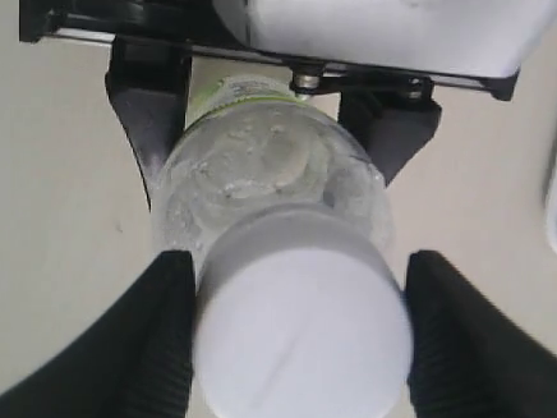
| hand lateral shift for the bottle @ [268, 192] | Left by 0.7cm |
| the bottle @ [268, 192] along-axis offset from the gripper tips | 3.3cm |
